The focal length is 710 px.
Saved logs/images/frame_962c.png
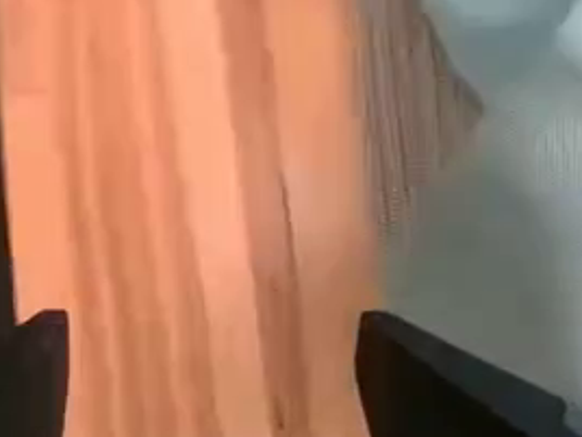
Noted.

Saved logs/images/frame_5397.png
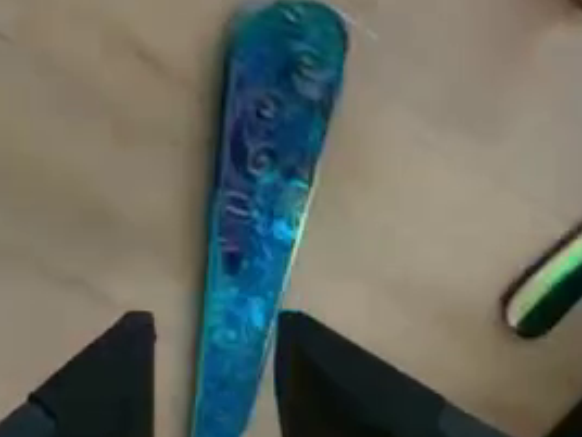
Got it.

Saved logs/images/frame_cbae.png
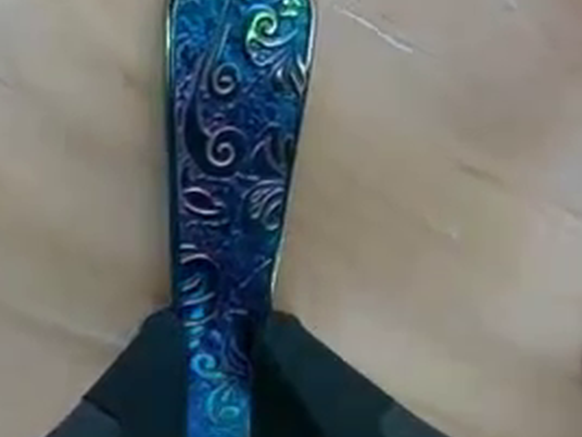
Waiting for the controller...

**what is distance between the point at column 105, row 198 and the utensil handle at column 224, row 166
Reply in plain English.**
About 0.7 inches, straight-line.

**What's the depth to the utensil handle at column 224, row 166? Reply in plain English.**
About 3.9 inches.

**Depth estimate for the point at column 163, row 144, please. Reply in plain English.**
It's 3.8 inches away.

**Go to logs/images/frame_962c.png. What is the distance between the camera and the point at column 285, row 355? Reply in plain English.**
6.6 inches.

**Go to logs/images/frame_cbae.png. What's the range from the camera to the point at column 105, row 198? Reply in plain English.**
3.8 inches or so.

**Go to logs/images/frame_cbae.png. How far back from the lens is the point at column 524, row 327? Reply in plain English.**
I'd estimate 4.7 inches.

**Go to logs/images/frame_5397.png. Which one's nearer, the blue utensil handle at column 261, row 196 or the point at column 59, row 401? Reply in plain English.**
It's the point at column 59, row 401.

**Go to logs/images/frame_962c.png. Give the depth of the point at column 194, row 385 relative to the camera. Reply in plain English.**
The depth is 6.7 inches.

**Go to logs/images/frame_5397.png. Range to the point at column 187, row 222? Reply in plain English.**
About 4.9 inches.

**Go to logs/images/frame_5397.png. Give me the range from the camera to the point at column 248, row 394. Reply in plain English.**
The camera is 5.4 inches from the point at column 248, row 394.

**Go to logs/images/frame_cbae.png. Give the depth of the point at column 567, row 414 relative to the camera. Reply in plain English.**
The depth is 5.0 inches.

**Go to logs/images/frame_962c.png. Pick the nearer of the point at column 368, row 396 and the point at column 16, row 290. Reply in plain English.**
The point at column 368, row 396 is closer.

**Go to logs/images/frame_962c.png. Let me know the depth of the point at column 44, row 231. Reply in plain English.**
7.0 inches from the camera.

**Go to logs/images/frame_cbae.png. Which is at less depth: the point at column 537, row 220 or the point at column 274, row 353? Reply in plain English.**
The point at column 274, row 353 is in front.

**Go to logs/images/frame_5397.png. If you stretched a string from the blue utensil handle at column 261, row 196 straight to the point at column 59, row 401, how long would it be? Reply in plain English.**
Roughly 2.2 inches in a straight line.

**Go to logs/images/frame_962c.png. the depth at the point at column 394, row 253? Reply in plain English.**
The depth is 6.6 inches.

